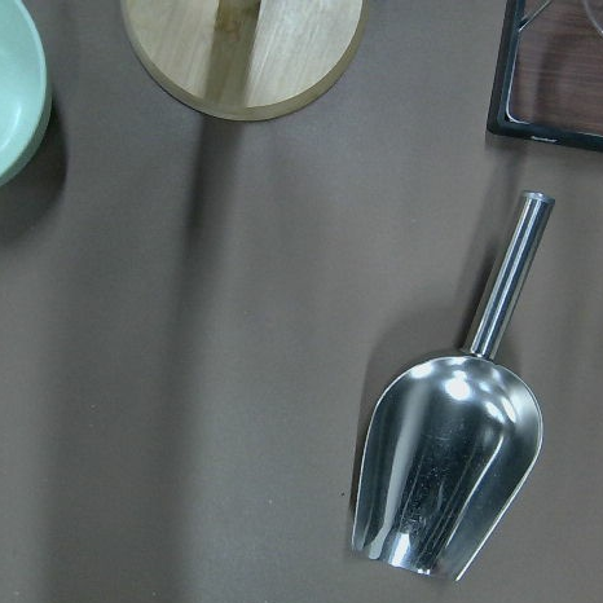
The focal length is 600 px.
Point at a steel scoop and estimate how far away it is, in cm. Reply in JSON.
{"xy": [448, 478], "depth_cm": 36.0}
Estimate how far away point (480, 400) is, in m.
0.35
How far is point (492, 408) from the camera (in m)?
0.35
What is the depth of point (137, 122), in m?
0.37
